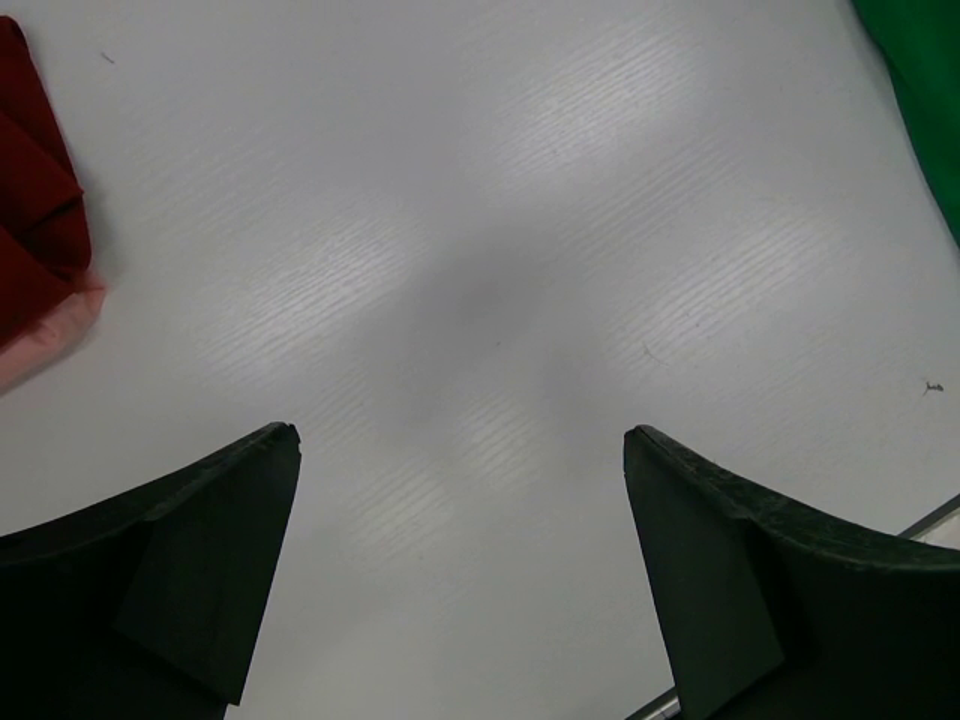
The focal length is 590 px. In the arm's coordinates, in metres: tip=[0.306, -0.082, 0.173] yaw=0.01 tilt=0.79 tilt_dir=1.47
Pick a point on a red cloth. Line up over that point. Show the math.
Red cloth: at (45, 239)
Going straight down, the gripper lands at: (441, 366)
Offset right in the image: about -0.174 m
Offset up in the image: about 0.064 m
Image right, in the arm's axes = (cos(yaw), sin(yaw)) = (cos(0.01), sin(0.01)) = (1.000, 0.010)
Image up, in the arm's axes = (-sin(yaw), cos(yaw)) = (-0.010, 1.000)
Move = offset right * image right + offset up * image up = -0.174 * (1.000, 0.010) + 0.064 * (-0.010, 1.000) = (-0.175, 0.062) m
New position = tip + move = (0.306, -0.082) + (-0.175, 0.062) = (0.131, -0.020) m
Length of the move = sqrt((-0.175)^2 + 0.062^2) = 0.186 m
Lined up to begin with (within 0.02 m)? 0.186 >= 0.02, so no
